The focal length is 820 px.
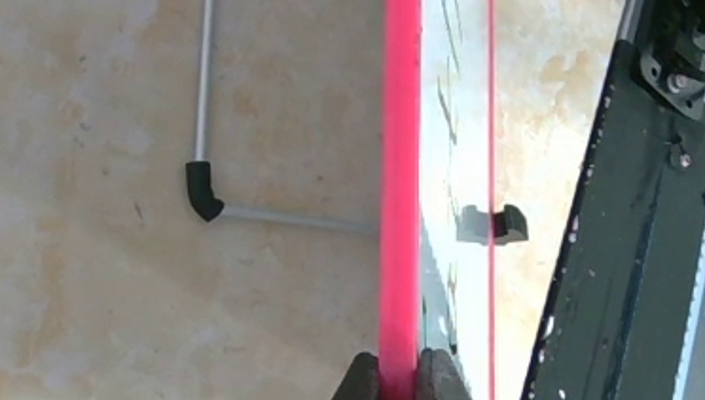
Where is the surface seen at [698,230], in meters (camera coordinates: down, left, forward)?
(0.021, -0.240, 0.553)

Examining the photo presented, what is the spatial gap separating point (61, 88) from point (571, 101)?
305mm

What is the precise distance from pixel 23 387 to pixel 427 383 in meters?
0.229

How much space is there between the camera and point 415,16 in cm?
14.9

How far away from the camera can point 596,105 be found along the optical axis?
1.707 feet

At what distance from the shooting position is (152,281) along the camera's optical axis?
0.342 metres

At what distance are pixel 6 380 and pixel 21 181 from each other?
7.5 centimetres

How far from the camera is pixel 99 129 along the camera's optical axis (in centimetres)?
34.3

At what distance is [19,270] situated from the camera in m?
0.315

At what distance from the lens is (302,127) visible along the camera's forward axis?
1.299ft

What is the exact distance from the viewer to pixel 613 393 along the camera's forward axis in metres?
0.479

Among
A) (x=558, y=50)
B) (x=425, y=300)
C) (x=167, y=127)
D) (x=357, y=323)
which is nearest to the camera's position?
(x=425, y=300)

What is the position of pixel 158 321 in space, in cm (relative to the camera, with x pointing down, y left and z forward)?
(5.0, 8.0, 34.0)

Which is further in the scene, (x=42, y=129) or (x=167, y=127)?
(x=167, y=127)

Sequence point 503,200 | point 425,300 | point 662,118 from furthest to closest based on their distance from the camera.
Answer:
point 662,118 > point 503,200 > point 425,300

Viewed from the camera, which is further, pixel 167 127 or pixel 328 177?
pixel 328 177

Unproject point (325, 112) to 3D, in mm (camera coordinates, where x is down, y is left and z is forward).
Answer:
(-42, 13, 404)

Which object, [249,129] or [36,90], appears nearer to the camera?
[36,90]

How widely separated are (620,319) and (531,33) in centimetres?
18.3

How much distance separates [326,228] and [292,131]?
4.8 cm

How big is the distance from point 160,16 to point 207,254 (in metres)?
0.105

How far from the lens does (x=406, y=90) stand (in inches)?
5.98

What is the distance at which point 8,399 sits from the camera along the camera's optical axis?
0.997 ft
